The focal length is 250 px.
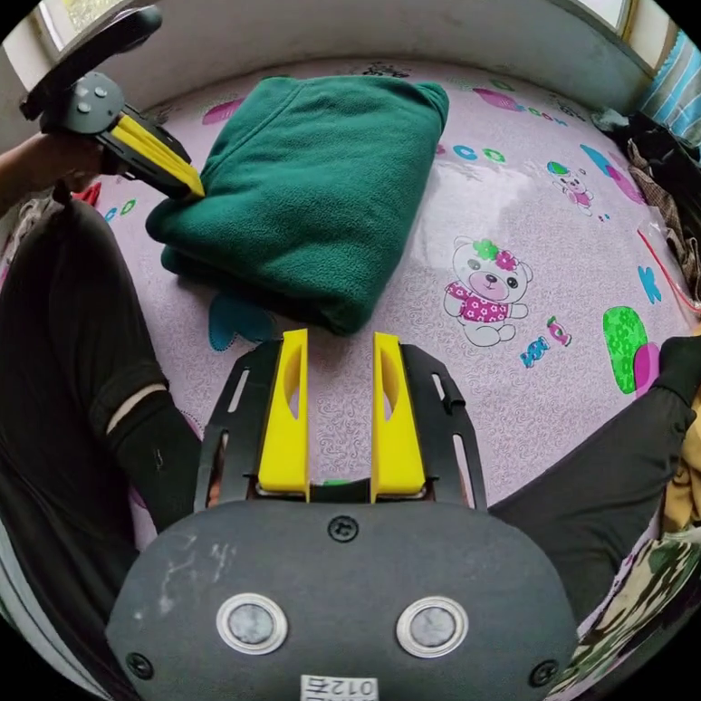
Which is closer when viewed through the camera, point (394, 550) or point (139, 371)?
point (394, 550)

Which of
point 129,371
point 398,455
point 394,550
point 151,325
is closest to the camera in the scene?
point 394,550

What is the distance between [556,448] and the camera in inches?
8.58

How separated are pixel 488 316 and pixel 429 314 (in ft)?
0.227

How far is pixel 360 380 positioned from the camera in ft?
0.799

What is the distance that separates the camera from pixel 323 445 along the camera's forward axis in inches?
9.04

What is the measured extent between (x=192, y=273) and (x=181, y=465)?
219mm

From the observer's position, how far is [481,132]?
1.107ft

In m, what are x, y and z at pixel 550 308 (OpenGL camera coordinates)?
(0.247, 0.047, -0.253)

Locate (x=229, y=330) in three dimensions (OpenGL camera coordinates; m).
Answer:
(-0.134, 0.021, -0.259)

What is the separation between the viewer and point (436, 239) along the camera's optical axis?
0.916ft

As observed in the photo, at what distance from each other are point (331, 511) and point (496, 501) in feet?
0.828

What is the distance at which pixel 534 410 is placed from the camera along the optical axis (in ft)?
0.750

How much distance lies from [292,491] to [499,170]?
49.1 centimetres

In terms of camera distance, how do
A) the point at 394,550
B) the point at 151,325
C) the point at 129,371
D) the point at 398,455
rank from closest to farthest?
the point at 394,550 → the point at 398,455 → the point at 129,371 → the point at 151,325

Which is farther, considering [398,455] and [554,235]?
[554,235]

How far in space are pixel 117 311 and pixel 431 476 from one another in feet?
0.969

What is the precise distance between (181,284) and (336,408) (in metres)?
0.250

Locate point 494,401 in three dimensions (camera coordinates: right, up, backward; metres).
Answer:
(0.147, -0.054, -0.233)

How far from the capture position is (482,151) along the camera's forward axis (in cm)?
32.2

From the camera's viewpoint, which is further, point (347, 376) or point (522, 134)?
point (522, 134)

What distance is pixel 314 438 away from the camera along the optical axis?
0.230 meters

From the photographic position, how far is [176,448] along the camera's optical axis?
180mm
